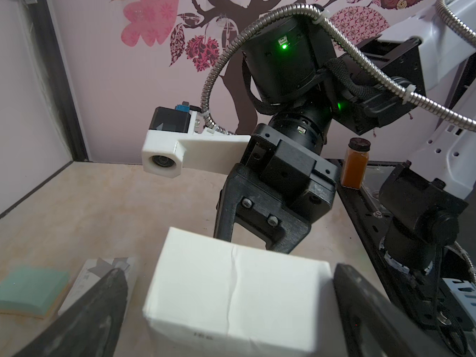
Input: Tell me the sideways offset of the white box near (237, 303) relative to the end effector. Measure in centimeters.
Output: Right: 0.4 cm
